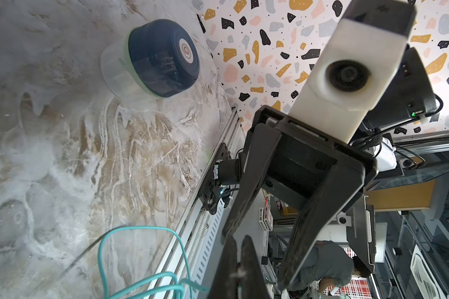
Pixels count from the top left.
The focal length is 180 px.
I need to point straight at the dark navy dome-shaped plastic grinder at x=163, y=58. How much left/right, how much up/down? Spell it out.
nine centimetres to the left and seven centimetres up
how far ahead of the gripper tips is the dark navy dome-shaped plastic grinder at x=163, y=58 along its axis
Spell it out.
seventeen centimetres
